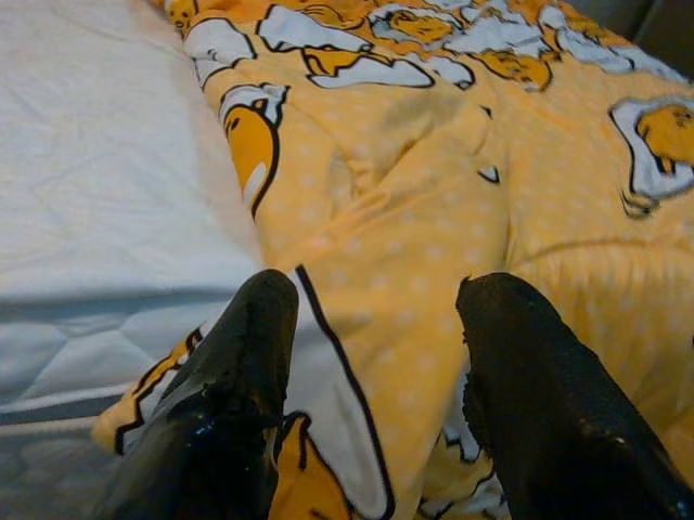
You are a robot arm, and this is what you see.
Q1. What is the depth value of the point at (311,453) in cm? No need to be exact.
A1. 30

Q2. Find the distance between the point at (181,216) and the point at (328,83). [cm] No need to be exact.
A2. 21

Q3. distance camera the point at (254,333)
[cm] No need to be exact.
A3. 8

Q4. Is the distance from the camera to the point at (488,386) greater than the distance to the point at (46,257)? Return a boolean.
A4. False

